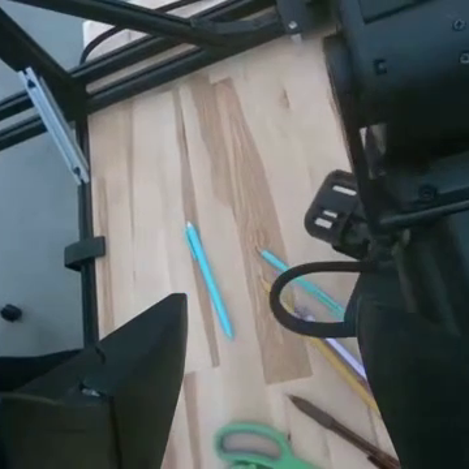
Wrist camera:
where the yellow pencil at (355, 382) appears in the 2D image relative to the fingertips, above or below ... Below.
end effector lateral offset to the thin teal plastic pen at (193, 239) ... Left 0.056 m.
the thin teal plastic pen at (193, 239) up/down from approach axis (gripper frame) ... Down 0.116 m.
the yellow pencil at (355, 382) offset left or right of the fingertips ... Right 0.100 m.
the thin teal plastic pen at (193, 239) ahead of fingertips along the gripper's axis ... 0.352 m.
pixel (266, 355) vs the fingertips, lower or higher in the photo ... Lower.
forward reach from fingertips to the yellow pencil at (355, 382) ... 0.216 m.
